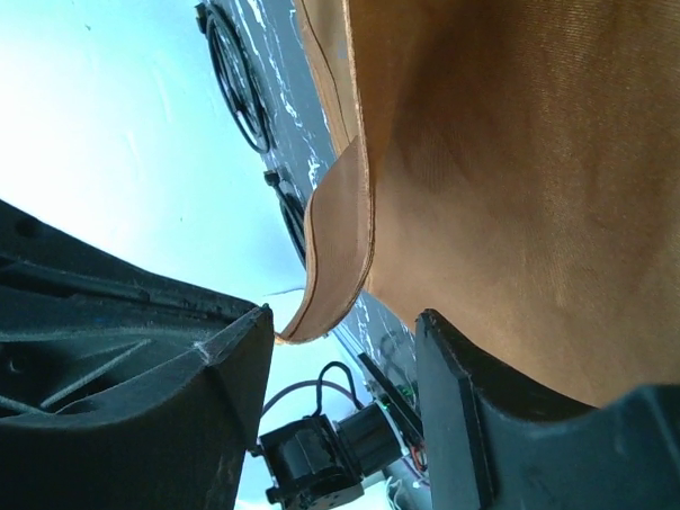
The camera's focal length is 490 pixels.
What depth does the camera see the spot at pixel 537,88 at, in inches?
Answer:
5 inches.
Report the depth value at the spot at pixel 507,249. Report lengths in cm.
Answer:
17 centimeters.
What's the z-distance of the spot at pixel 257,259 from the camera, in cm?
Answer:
70 centimeters.
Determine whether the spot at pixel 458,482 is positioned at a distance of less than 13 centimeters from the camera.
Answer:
Yes.
